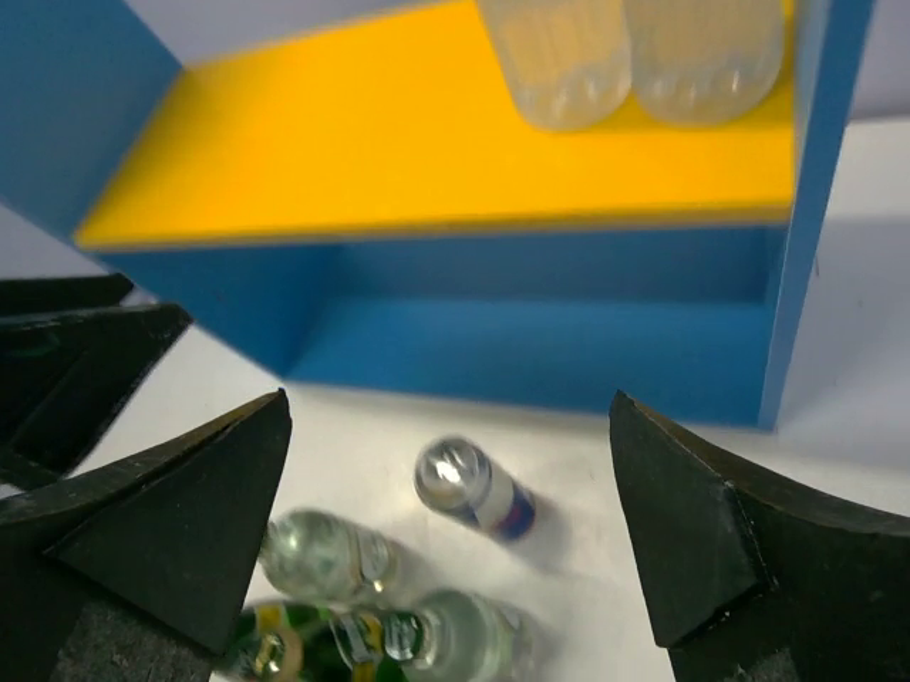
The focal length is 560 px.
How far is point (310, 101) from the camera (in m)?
0.40
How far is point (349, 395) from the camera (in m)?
0.61
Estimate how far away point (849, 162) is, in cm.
52.0
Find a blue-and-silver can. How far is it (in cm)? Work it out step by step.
Position in the image: (459, 482)
Opposite edges: (460, 520), (490, 461)
Size in pixels = √((490 - 460)² + (520 - 461)²) = 66 px
Actual size ≈ 4.5 cm
Distance = focal length · actual size / size in pixels = 560 · 4.5 / 66 = 38.2 cm
